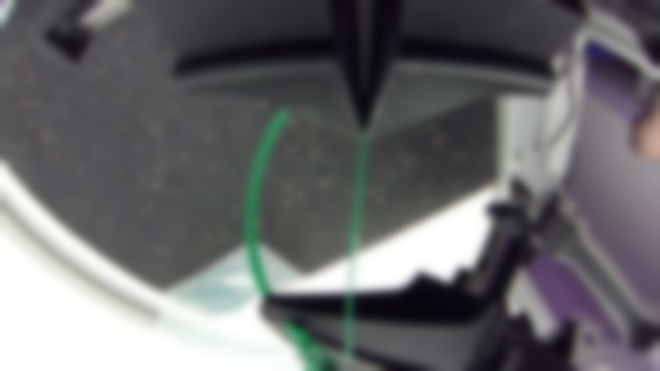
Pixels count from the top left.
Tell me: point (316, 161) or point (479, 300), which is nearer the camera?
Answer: Point (479, 300).
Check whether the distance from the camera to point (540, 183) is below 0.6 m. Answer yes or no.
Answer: Yes.
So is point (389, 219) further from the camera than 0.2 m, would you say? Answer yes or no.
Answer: Yes.
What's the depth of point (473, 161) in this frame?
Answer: 0.353 m.
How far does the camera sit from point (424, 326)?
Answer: 0.078 m.
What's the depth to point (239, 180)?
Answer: 0.290 m.
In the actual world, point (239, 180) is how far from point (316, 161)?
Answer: 0.086 m.
